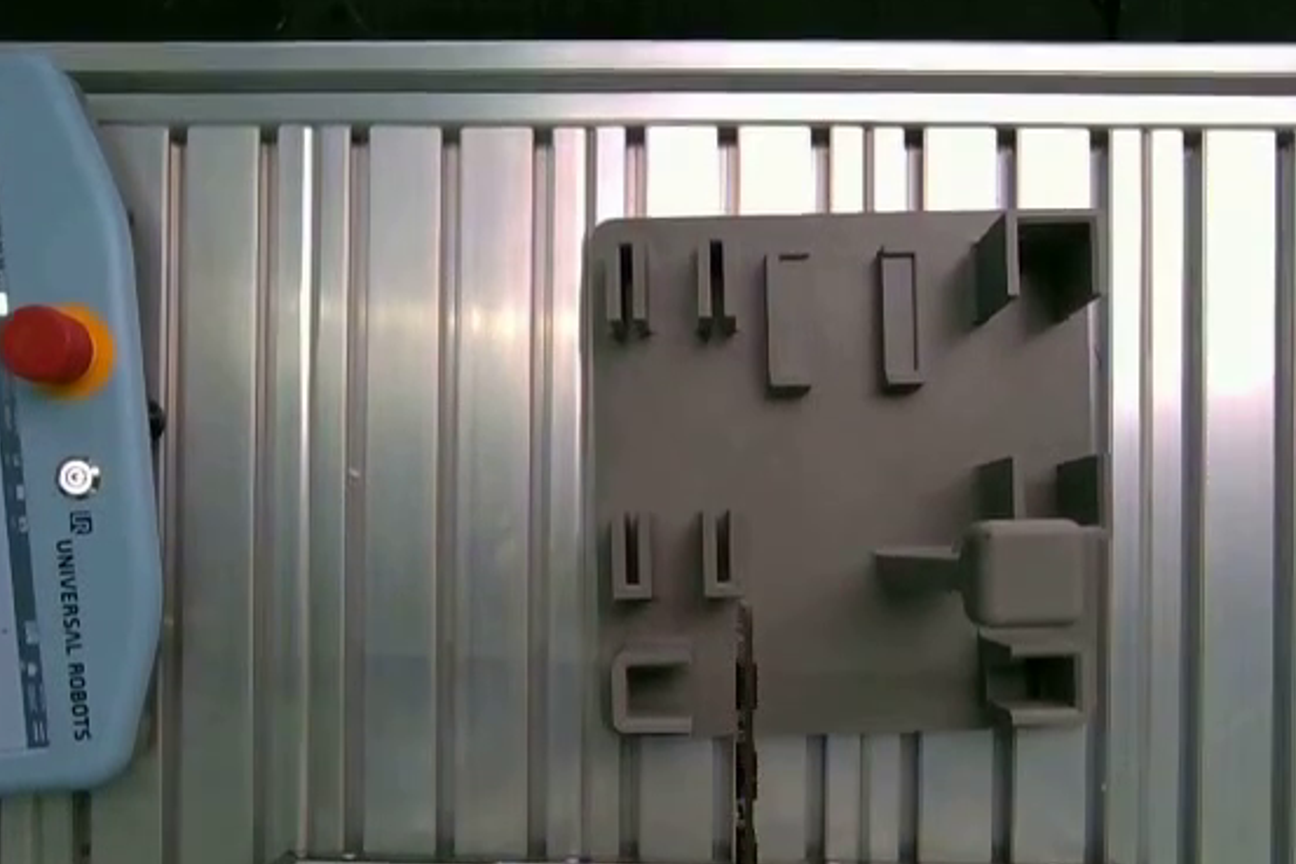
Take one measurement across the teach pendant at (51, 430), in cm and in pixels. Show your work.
Real size ≈ 28.7 cm
Edge pixels: (51, 66), (51, 790)
Size in pixels = 790 − 66 = 724 px
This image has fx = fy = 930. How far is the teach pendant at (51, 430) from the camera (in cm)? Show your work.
Distance = focal length × real size / size in pixels = 930 × 28.7 / 724 = 36.9 cm
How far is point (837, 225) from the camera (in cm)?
38.6
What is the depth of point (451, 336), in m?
0.395
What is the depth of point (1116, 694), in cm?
39.0
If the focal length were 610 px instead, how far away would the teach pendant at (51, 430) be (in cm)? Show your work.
Distance = focal length × real size / size in pixels = 610 × 28.7 / 724 = 24.2 cm
